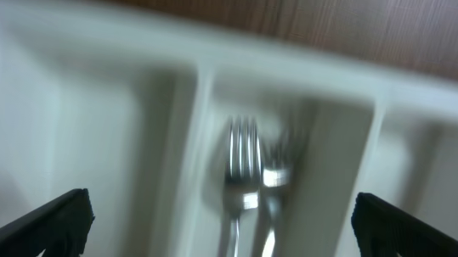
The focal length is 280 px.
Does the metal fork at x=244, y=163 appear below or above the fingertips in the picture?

above

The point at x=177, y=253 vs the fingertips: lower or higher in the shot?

lower

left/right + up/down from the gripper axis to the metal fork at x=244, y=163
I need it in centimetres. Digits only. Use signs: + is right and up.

1.7, -5.1

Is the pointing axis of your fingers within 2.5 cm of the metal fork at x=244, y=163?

no

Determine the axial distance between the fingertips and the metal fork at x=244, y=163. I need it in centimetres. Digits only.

9.2

